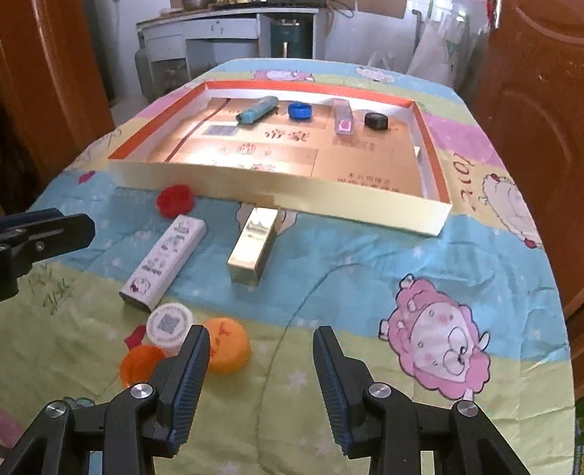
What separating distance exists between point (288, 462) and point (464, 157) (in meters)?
0.362

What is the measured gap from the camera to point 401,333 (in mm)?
162

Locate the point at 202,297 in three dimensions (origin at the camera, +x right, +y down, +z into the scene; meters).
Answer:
(-0.055, 0.037, 0.177)

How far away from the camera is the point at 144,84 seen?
1992mm

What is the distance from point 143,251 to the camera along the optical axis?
0.667 ft

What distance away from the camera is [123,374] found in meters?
0.129

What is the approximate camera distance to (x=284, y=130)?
319mm

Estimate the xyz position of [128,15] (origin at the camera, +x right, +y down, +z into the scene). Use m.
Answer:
(-1.359, -2.007, 1.802)

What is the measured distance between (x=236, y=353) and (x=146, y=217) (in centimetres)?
14.8

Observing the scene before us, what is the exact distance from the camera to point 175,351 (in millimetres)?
142

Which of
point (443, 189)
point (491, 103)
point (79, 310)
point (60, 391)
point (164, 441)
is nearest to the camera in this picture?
point (164, 441)

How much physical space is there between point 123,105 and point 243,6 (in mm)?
1562

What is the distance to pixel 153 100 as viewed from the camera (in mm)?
2032

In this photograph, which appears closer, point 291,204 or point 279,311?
point 279,311

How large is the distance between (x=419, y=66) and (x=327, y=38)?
0.773m

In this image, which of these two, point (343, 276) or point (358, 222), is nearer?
point (343, 276)

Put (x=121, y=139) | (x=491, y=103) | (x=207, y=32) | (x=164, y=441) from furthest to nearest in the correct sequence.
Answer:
(x=207, y=32)
(x=491, y=103)
(x=121, y=139)
(x=164, y=441)

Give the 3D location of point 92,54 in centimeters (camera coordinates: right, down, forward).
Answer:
(-25.5, -25.2, 27.6)

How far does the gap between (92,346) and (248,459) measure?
4.59 inches

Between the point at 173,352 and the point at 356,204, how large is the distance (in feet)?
0.513

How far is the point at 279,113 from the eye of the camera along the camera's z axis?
36.4cm

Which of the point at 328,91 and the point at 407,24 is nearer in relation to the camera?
the point at 328,91

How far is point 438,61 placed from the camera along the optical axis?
3.713 ft
